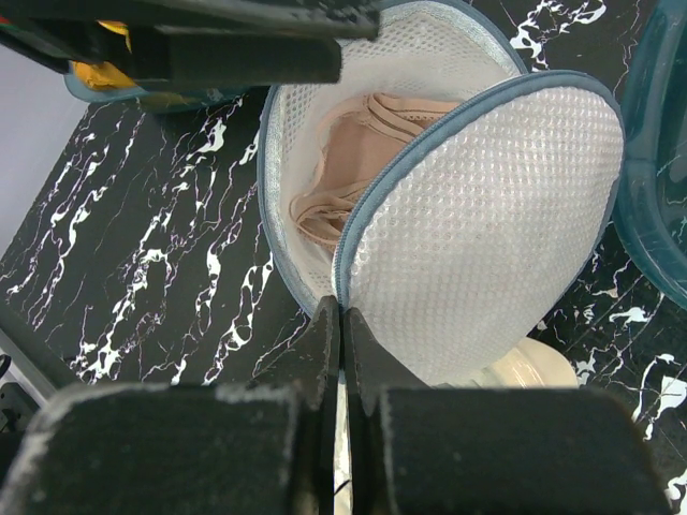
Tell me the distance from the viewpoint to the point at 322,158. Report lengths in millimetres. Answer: 242
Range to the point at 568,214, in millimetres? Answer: 160
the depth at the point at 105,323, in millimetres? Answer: 441
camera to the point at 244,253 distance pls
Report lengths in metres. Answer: 0.394
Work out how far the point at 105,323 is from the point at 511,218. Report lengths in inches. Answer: 17.2
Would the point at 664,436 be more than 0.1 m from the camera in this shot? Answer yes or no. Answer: Yes
